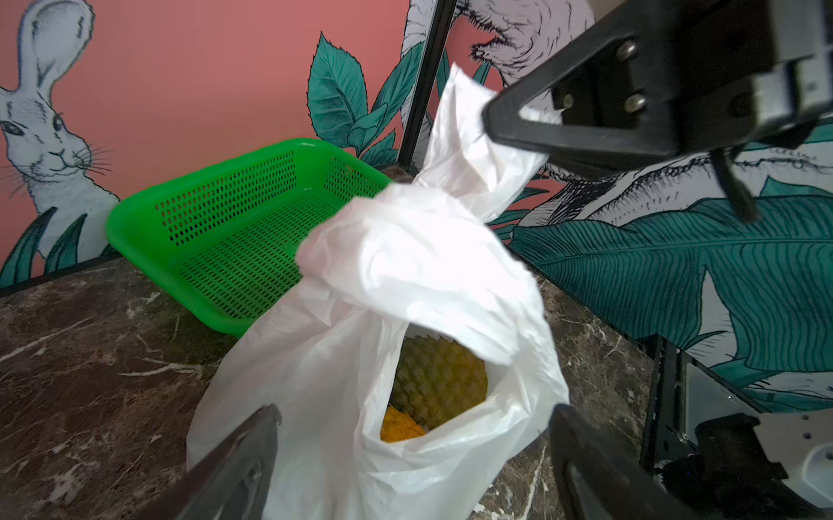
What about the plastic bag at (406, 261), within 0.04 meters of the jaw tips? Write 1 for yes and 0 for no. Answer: 0
